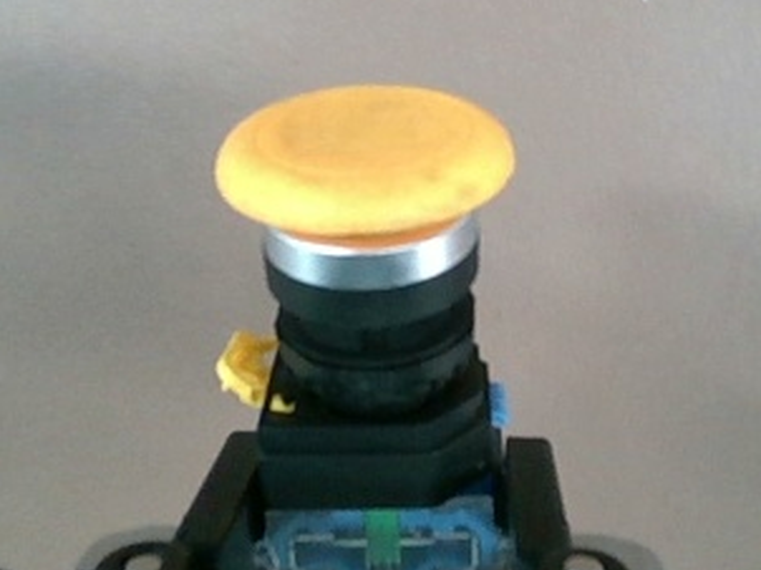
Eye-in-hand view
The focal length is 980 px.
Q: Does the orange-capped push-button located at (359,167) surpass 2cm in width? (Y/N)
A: Y
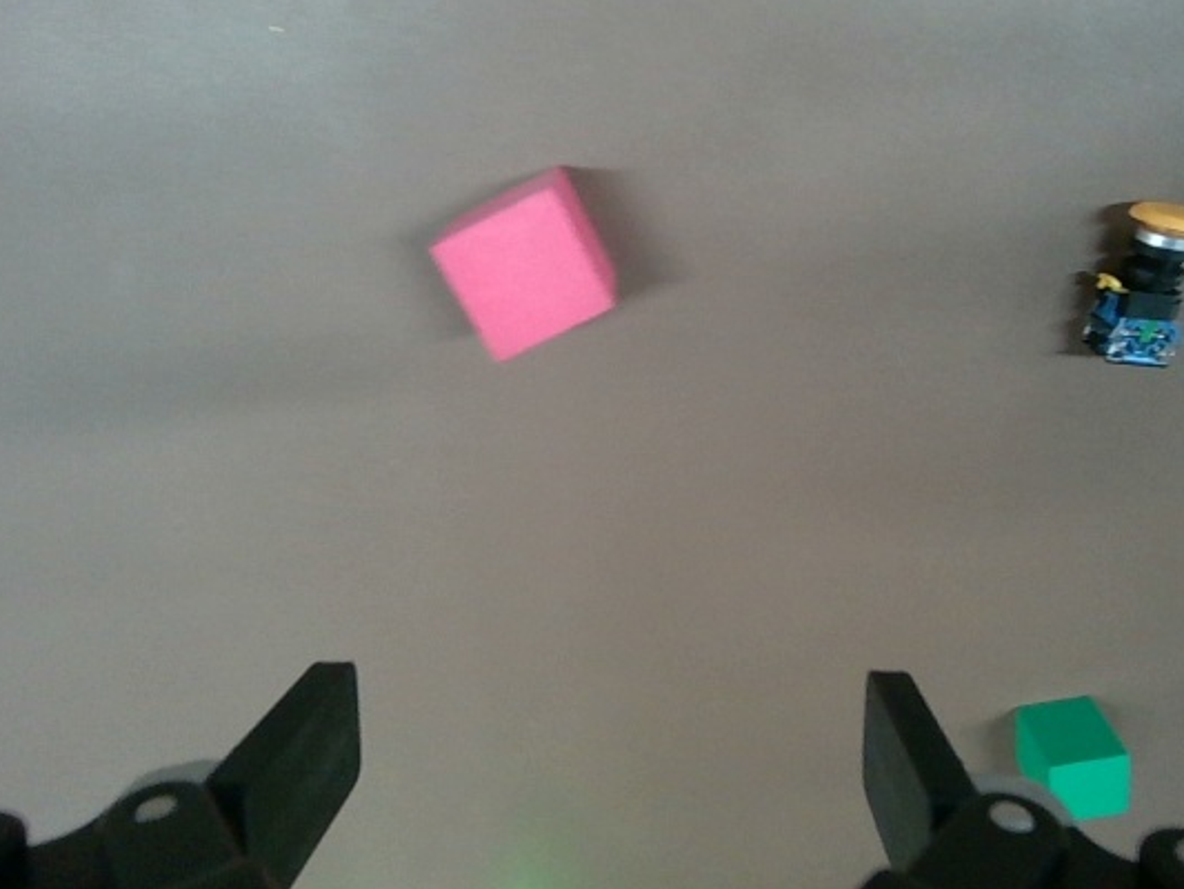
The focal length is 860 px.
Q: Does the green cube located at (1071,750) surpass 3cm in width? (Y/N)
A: Y
